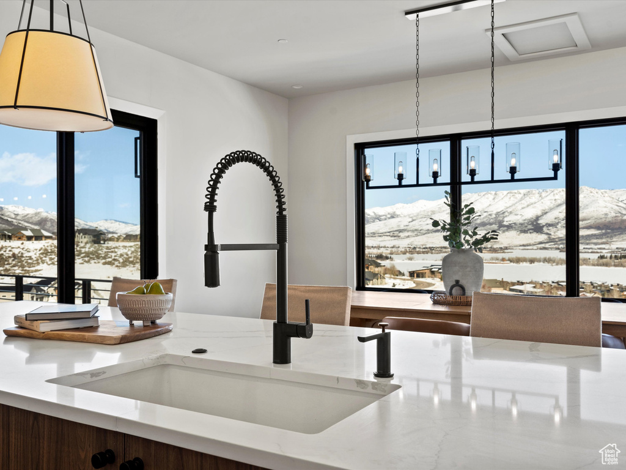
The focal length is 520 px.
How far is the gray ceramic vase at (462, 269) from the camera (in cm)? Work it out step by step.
Edge pixels: (466, 248), (466, 295)
True size ≈ 31.0 cm
Size in the image = 295 − 248 = 47 px
Distance from the camera = focal length × true size / size in the image = 520 × 31.0 / 47 = 343.0 cm
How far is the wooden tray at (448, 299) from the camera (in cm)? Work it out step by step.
Edge pixels: (429, 296), (471, 301)
True size ≈ 26.5 cm
Size in the image = √((471 − 429)² + (301 − 296)²) = 42 px
Distance from the camera = focal length × true size / size in the image = 520 × 26.5 / 42 = 328.1 cm
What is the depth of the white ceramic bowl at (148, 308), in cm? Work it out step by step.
Edge pixels: (116, 302), (171, 303)
True size ≈ 18.0 cm
Size in the image = √((171 − 116)² + (303 − 302)²) = 55 px
Distance from the camera = focal length × true size / size in the image = 520 × 18.0 / 55 = 170.2 cm
